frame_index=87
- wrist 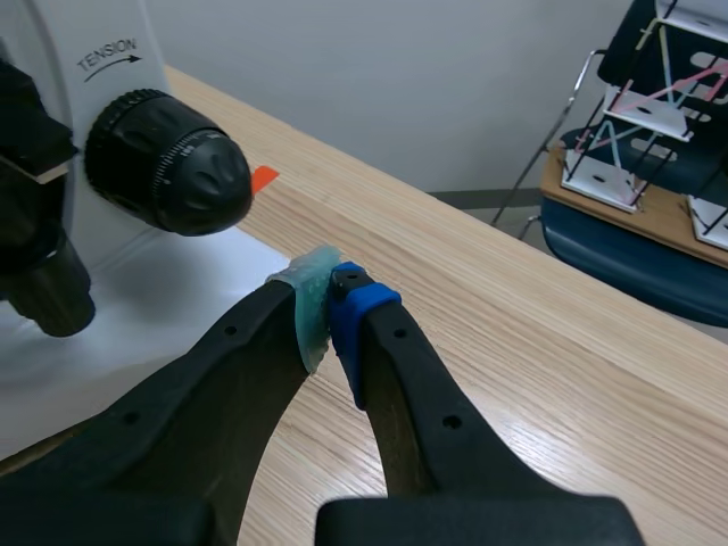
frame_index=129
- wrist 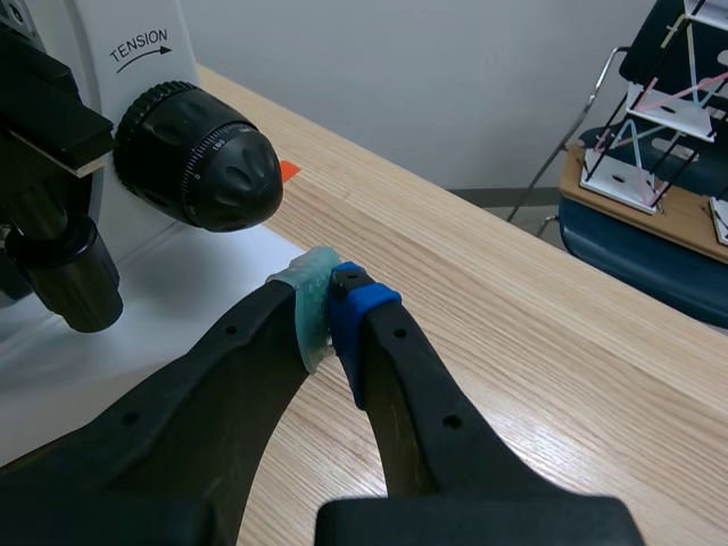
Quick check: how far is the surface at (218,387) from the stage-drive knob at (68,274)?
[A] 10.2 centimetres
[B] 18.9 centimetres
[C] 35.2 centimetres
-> [A] 10.2 centimetres
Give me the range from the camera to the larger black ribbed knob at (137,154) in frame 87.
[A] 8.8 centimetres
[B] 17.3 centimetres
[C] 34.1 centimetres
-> [B] 17.3 centimetres
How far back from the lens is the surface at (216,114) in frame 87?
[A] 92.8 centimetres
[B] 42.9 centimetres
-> [B] 42.9 centimetres
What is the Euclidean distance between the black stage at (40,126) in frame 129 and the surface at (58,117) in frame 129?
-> 0.4 centimetres
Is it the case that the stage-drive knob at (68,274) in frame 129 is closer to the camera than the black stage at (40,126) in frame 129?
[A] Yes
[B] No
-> [B] No
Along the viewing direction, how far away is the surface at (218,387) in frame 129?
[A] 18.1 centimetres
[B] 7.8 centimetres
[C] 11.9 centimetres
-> [B] 7.8 centimetres
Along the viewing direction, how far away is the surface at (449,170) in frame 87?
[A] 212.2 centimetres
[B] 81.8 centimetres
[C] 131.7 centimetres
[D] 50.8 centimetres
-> [C] 131.7 centimetres
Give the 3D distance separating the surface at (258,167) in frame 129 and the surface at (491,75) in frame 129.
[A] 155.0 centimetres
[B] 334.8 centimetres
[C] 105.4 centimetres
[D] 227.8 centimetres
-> [C] 105.4 centimetres
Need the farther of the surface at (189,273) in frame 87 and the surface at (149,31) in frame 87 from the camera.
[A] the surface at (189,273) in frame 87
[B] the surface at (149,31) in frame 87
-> [A] the surface at (189,273) in frame 87
